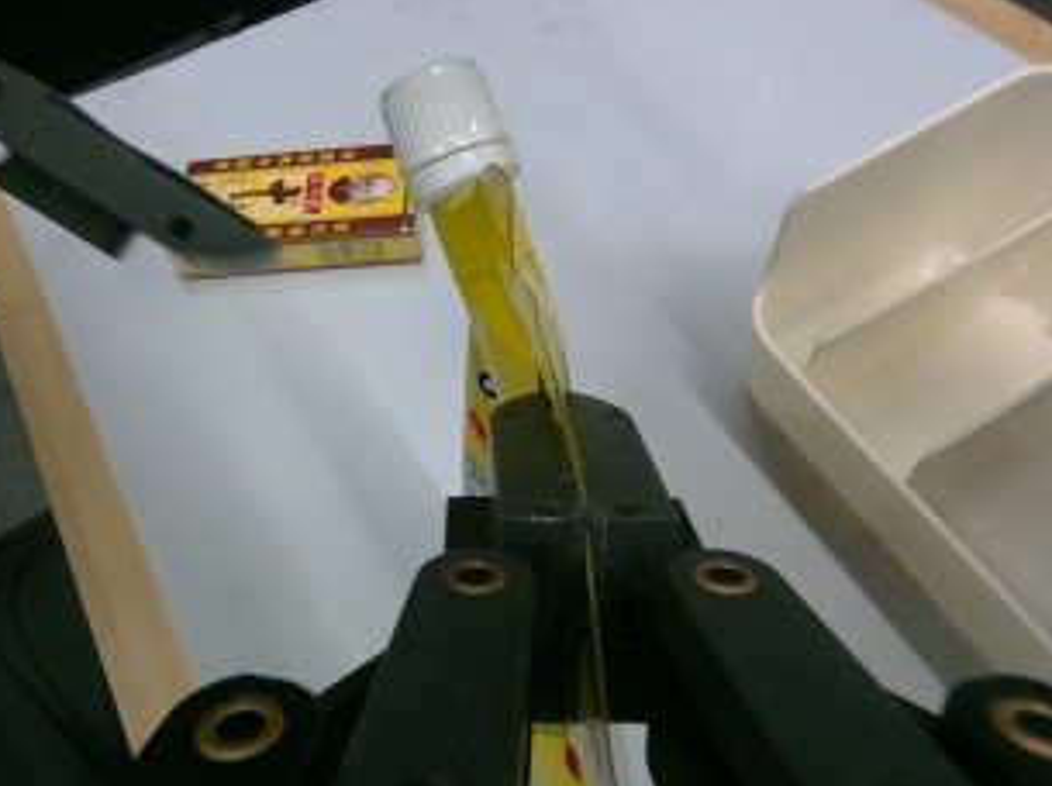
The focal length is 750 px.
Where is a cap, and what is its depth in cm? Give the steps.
Pixel: (450, 122)
Edge pixels: (422, 66), (464, 179)
Apparent size = sqrt((464 - 422)^2 + (179 - 66)^2) = 121 px
True size ≈ 1.7 cm
Depth = focal length * true size / apparent size = 750 * 1.7 / 121 = 10.5 cm
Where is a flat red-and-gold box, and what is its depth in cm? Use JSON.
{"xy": [301, 208], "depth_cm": 35.7}
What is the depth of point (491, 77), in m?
0.425
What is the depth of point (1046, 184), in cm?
28.2
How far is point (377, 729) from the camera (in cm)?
5.1
